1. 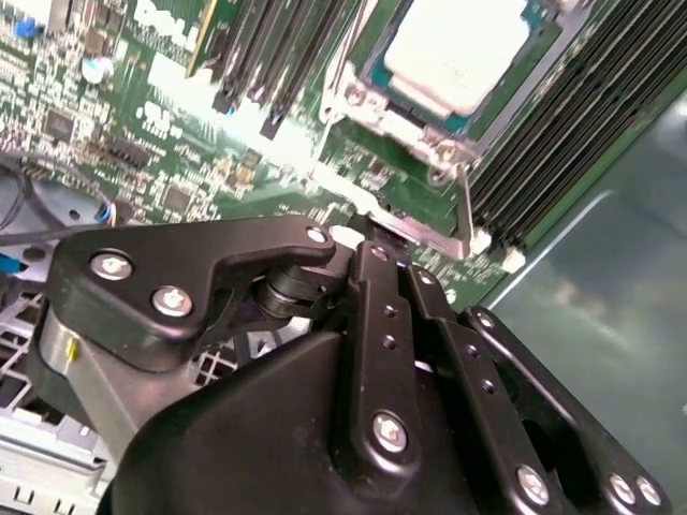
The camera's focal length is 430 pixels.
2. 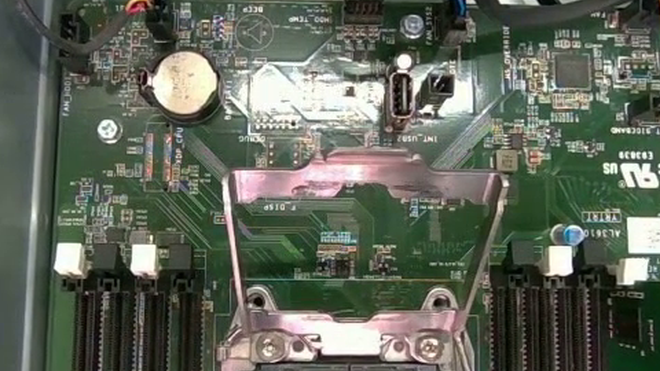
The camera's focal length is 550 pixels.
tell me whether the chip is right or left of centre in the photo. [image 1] Left.
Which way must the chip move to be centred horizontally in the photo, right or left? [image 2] Left.
